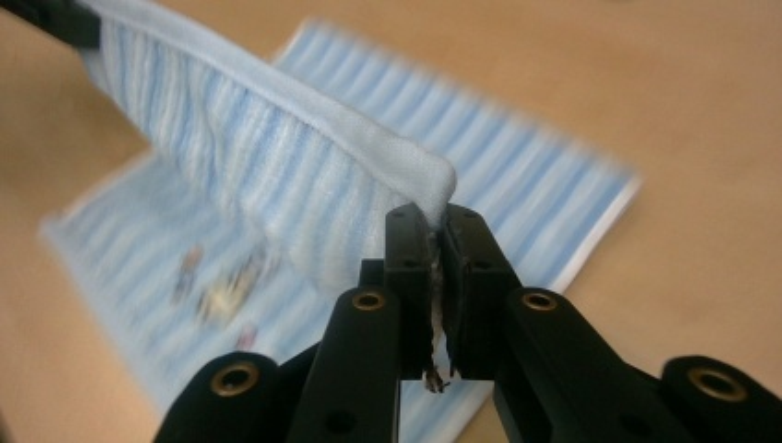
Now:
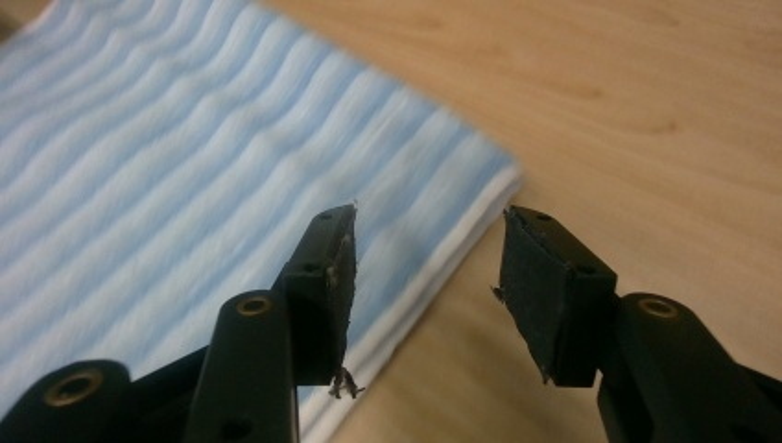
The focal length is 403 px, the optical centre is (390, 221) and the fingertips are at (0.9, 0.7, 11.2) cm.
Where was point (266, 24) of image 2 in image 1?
[430, 84]
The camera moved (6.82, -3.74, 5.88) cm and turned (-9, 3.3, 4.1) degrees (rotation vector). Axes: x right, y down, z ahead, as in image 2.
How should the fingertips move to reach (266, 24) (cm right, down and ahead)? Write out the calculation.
In image 1: (430, 84)
Lens distortion: small
With the camera's turn undone = (430, 84) rotated by (9, -3.3, -4.1) degrees = (396, 8)
Shift in x = 396 − 266 = 130 px
Pixels from centre = 396 − 390 = 6 px
Depth = (focal length × move right − pixels from centre × move ahead) / shift = (403 × 6.82 − 6 × 5.88) / 130 = (2748.46 − 35.28) / 130 = 2713.18 / 130 = 20.9 cm
Right of the camera = (x − centre x) × depth / focal length = (266 − 390) × 20.9 / 403 = -6.4 cm
Down from the camera = (y − centre y) × depth / focal length = (24 − 221) × 20.9 / 403 = -10.2 cm
Offset = (right, down, depth) − fingertips = (-6.4, -10.2, 20.9) − (0.9, 0.7, 11.2) = (-7.3, -10.9, 9.7) cm
Between the fingers? no
